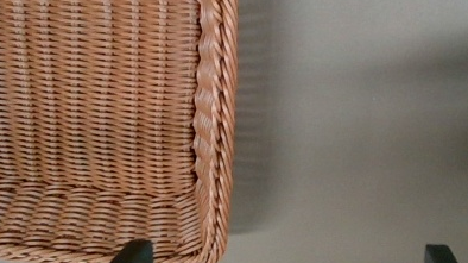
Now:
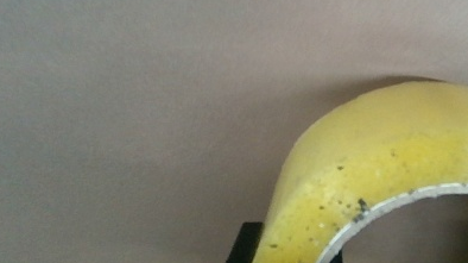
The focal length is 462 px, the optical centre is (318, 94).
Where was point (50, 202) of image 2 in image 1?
out of view
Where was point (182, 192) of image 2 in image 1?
out of view
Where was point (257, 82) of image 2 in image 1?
out of view
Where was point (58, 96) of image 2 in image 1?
out of view
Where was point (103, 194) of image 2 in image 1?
out of view
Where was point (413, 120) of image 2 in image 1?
out of view
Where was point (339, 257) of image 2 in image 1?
on the gripper
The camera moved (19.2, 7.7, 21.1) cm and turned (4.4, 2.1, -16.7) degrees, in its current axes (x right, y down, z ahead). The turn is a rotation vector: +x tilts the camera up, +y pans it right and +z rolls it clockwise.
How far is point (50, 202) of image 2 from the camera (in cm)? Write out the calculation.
Match in image 1: out of view, so can't triangulate
Estimated depth ≈ 17.8 cm
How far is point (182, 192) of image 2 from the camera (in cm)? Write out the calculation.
Match in image 1: out of view, so can't triangulate
Estimated depth ≈ 17.6 cm
